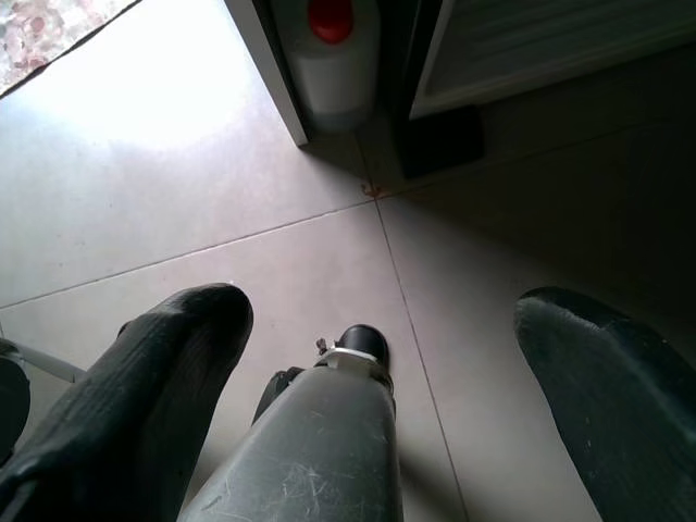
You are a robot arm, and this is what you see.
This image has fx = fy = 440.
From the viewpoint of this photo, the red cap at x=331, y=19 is 37.1 centimetres away.
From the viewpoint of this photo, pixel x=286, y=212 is 61.8 centimetres away.
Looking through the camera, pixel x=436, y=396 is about 59.5 centimetres away.
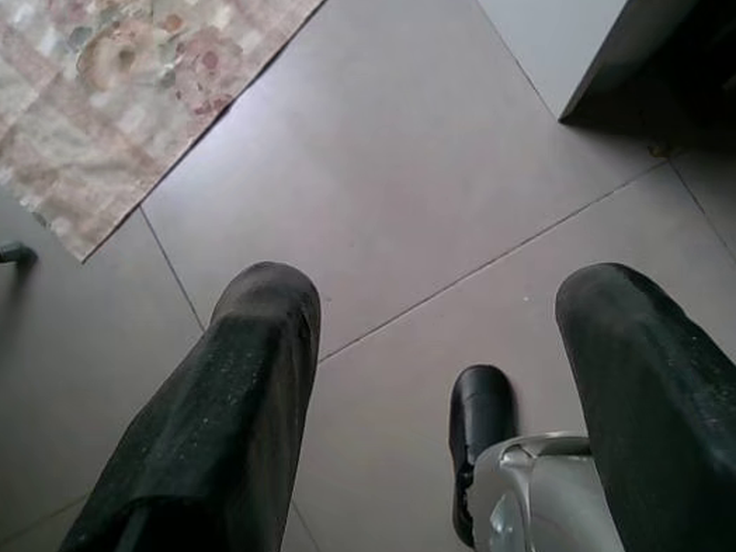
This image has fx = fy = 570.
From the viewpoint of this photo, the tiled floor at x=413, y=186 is 67.4 centimetres away.
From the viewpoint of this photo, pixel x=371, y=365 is 66.6 centimetres away.
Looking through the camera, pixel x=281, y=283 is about 8.9 centimetres away.
